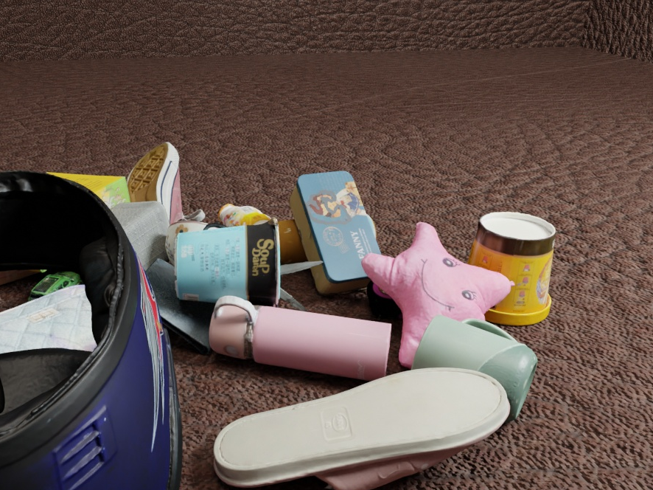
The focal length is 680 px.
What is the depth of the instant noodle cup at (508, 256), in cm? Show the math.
Edge pixels: (511, 212), (511, 325)
Physical size across the line of sight ≈ 14.6 cm
Apparent size = 325 - 212 = 113 px
Depth = focal length * physical size / apparent size = 680 * 14.6 / 113 = 87.9 cm
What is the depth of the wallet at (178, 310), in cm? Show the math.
Edge pixels: (156, 259), (208, 353)
Physical size across the line of sight ≈ 12.9 cm
Apparent size = sqrt((208 - 156)^2 + (353 - 259)^2) = 107 px
Depth = focal length * physical size / apparent size = 680 * 12.9 / 107 = 82.0 cm
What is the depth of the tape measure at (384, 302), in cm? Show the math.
Edge pixels: (366, 289), (400, 318)
Physical size across the line of sight ≈ 5.7 cm
Apparent size = sqrt((400 - 366)^2 + (318 - 289)^2) = 45 px
Depth = focal length * physical size / apparent size = 680 * 5.7 / 45 = 86.1 cm
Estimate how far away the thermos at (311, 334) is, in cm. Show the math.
Edge pixels: (210, 322), (389, 353)
Physical size across the line of sight ≈ 20.0 cm
Apparent size = sqrt((389 - 210)^2 + (353 - 322)^2) = 182 px
Depth = focal length * physical size / apparent size = 680 * 20.0 / 182 = 74.7 cm
